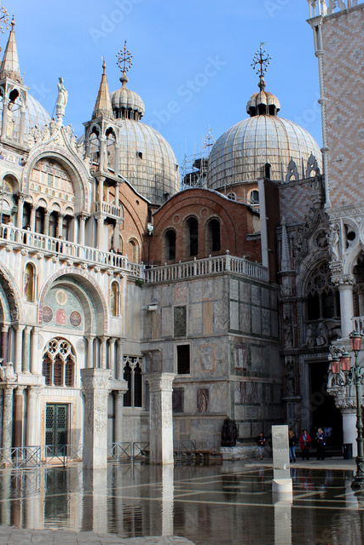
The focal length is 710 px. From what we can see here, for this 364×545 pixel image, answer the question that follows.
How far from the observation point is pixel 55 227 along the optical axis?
30.3m

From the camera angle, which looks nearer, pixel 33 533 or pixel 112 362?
pixel 33 533

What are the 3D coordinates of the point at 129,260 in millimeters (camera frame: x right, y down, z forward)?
(-2547, -595, 34422)

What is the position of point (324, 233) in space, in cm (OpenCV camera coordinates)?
(642, -175, 3159)

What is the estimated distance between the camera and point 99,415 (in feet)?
68.9

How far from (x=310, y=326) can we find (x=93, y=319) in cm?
973

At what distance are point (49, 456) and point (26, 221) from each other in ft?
31.0

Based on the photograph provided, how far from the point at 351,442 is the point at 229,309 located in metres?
7.07

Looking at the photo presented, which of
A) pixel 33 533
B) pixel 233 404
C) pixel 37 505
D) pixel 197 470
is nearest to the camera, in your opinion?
pixel 33 533

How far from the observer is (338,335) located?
30345 mm

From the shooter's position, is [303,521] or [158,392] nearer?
[303,521]

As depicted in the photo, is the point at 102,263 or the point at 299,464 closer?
the point at 299,464

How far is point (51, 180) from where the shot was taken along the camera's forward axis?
30145mm

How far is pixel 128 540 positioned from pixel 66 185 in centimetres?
2348

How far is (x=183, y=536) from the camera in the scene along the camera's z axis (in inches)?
368

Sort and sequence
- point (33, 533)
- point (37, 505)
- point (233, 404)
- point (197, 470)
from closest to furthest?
1. point (33, 533)
2. point (37, 505)
3. point (197, 470)
4. point (233, 404)

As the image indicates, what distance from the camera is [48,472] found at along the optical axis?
21.9 m

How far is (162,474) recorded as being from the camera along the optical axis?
19656 mm

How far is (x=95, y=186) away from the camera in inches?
1257

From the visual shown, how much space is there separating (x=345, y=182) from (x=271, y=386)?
9.71 metres

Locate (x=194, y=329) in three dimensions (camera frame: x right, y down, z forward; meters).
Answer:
(0.53, 2.33, 29.07)

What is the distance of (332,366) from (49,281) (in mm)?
11911

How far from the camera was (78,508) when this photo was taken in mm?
12403
